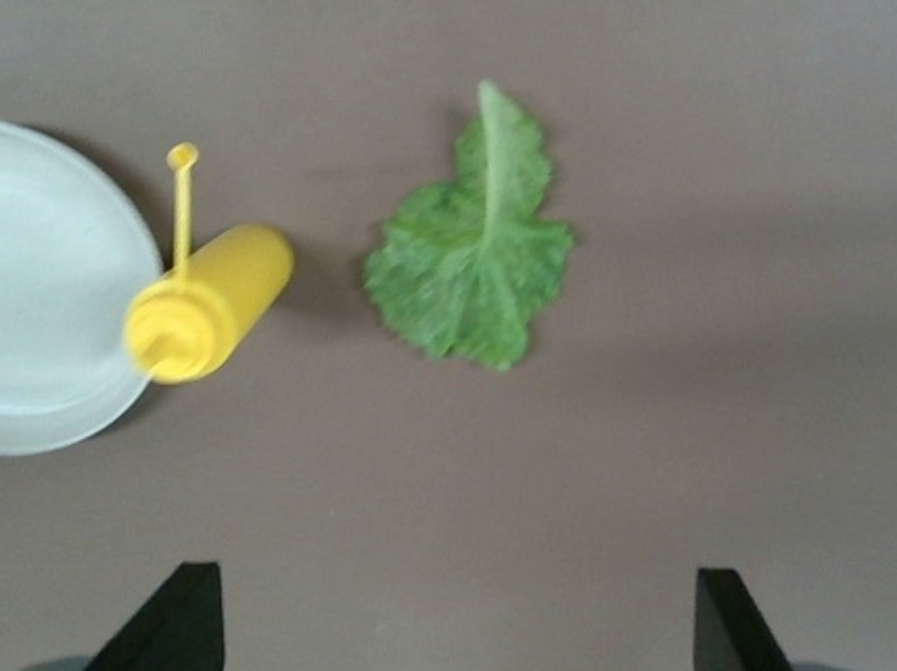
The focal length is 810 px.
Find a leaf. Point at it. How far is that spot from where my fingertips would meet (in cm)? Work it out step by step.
Where the fingertips would meet: at (466, 586), depth ≈ 16.4 cm
Leaf: at (465, 266), depth ≈ 47.6 cm
Forward = object depth - fingertip depth = 47.6 - 16.4 = 31.2 cm
Right of the fingertips ≈ -2.1 cm
Down from the fingertips ≈ -7.5 cm
Straight-line distance = √(forward² + right² + down²) = √(31.2² + (-2.1)² + (-7.5)²) = 32.2 cm
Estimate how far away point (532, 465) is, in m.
0.539
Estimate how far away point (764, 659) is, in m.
0.116
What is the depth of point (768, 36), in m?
0.477
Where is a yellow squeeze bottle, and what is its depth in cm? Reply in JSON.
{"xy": [187, 320], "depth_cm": 34.3}
